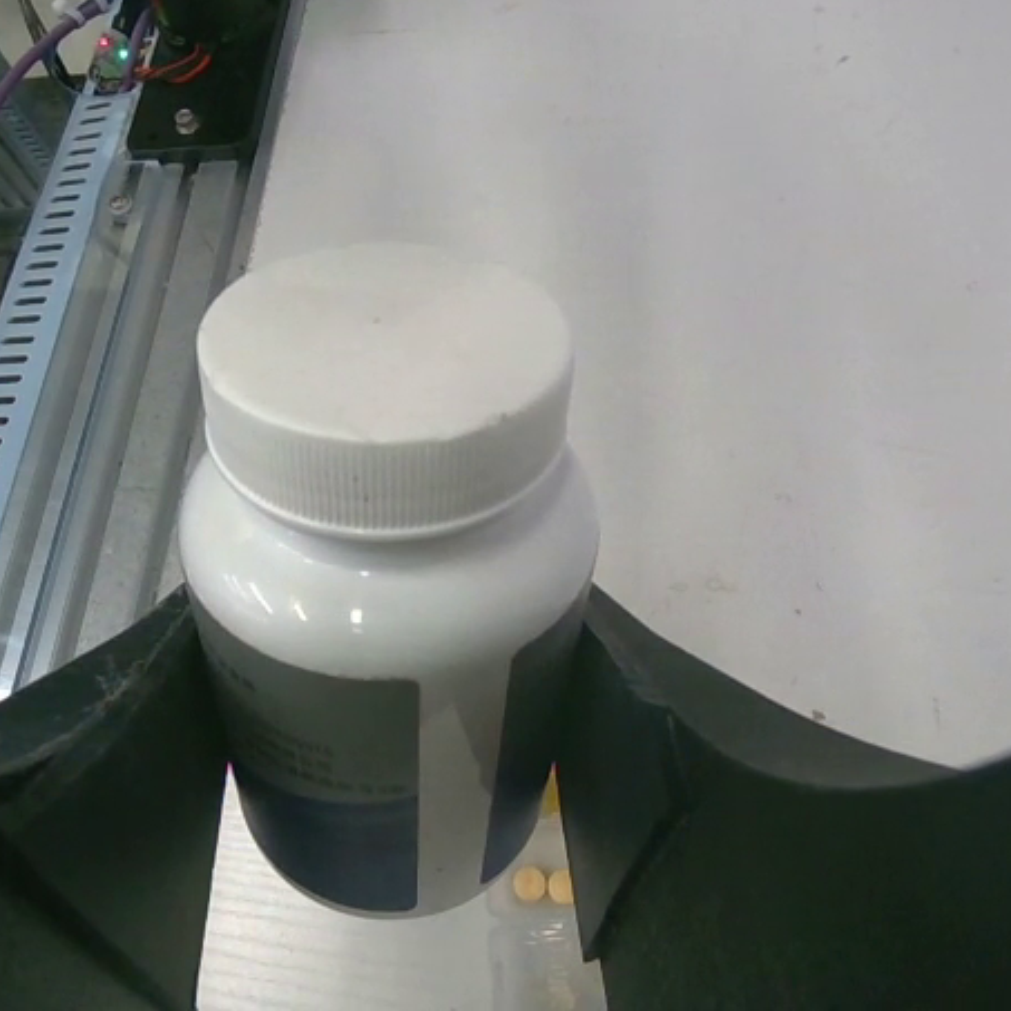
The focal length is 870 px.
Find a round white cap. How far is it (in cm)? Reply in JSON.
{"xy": [387, 384], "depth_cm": 8.3}
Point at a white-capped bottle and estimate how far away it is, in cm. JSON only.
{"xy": [391, 518], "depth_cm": 8.4}
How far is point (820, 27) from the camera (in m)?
0.412
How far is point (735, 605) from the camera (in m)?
0.303
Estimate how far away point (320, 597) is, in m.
0.089
